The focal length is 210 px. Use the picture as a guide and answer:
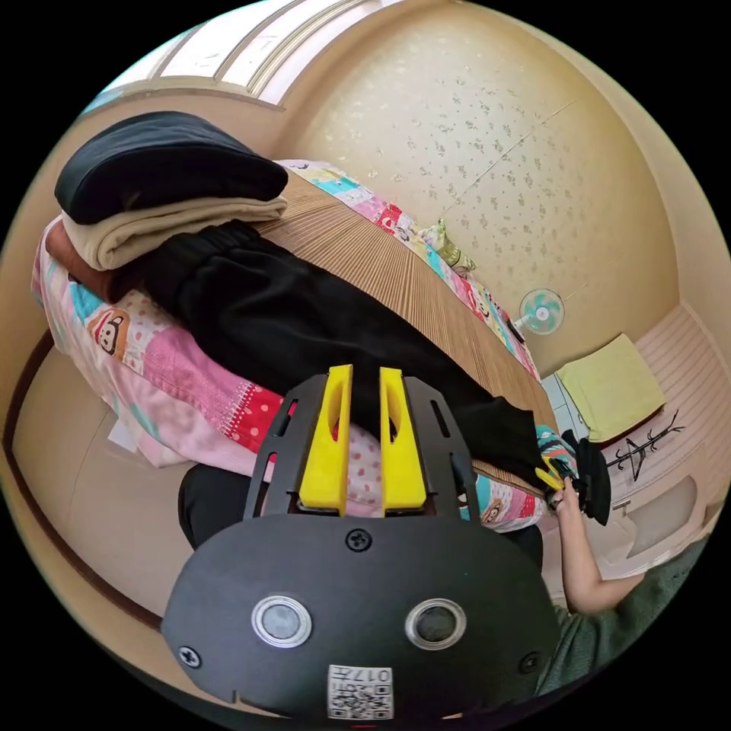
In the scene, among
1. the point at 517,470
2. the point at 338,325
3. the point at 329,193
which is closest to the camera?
the point at 338,325

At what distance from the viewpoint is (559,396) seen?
5.726 feet

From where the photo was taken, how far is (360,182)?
3.886 ft

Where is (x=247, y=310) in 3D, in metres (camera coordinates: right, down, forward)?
(-0.129, -0.067, 0.201)

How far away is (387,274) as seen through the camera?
22.41 inches

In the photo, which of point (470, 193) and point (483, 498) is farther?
point (470, 193)

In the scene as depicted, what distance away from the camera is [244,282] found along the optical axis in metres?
0.201

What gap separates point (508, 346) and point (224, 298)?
52.45 inches

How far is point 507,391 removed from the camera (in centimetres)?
72.0

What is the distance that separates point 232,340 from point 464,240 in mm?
1748

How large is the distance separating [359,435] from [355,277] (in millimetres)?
359

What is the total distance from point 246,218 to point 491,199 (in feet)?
5.436

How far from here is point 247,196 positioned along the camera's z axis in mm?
260

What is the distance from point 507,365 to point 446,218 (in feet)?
3.817

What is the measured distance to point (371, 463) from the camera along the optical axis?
0.263 m

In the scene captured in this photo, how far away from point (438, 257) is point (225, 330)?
1.352 m

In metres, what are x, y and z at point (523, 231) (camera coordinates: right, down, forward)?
(1.181, -1.082, 1.160)

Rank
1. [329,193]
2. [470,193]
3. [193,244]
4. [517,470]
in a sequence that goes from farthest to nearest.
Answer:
[470,193] > [329,193] > [517,470] > [193,244]

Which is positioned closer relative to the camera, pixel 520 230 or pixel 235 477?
pixel 235 477

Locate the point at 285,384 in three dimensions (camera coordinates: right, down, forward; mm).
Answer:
(-87, 11, 214)

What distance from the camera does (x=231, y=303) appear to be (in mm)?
193

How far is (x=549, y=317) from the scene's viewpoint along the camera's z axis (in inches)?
50.20

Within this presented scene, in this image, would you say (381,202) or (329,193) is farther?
(381,202)
